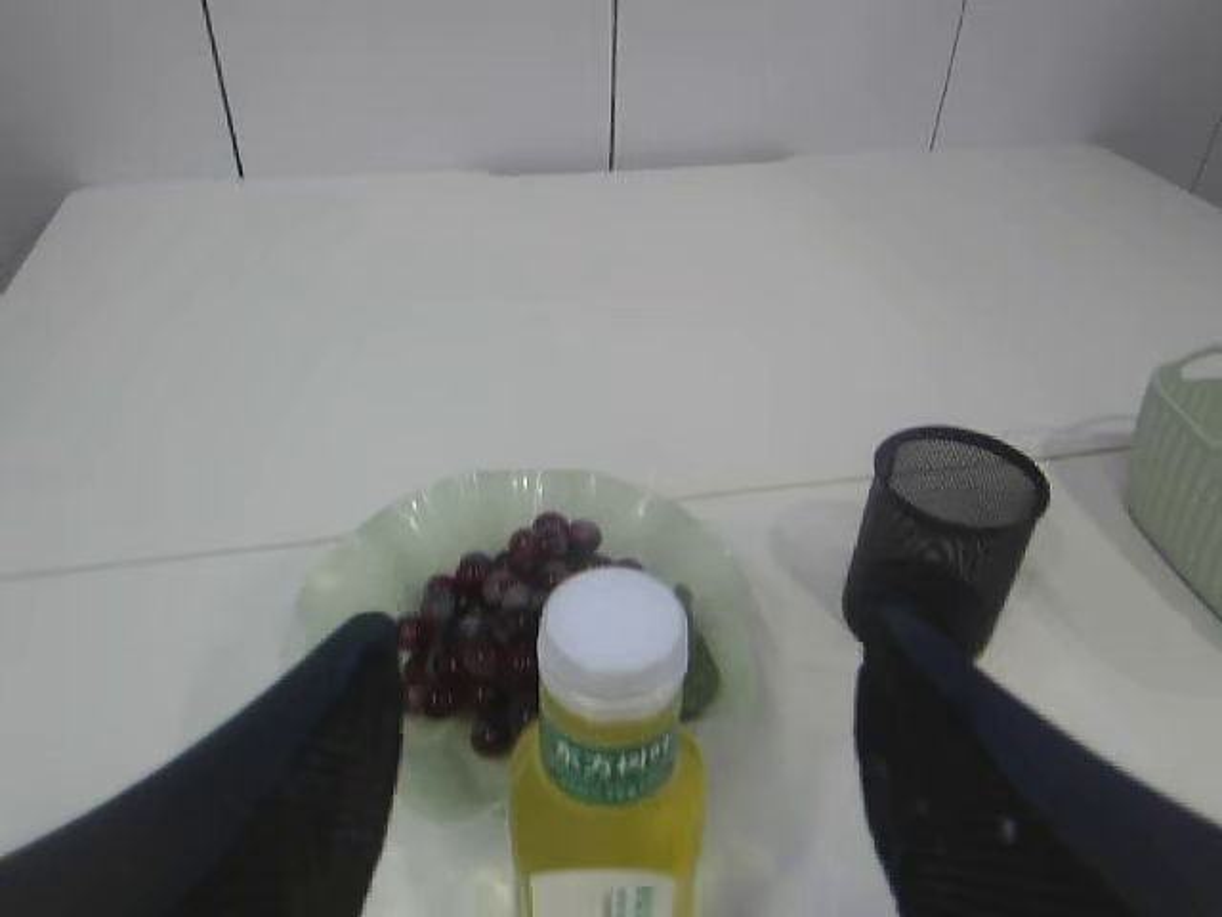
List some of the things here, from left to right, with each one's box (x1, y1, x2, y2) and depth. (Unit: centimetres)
light green bowl: [296, 470, 756, 821]; 48.8 cm
dark red grape bunch: [399, 512, 642, 757]; 43.9 cm
yellow bottle: [510, 569, 705, 917]; 26.5 cm
black mesh pen holder: [844, 426, 1050, 657]; 52.4 cm
light green plastic basket: [1127, 344, 1222, 617]; 54.2 cm

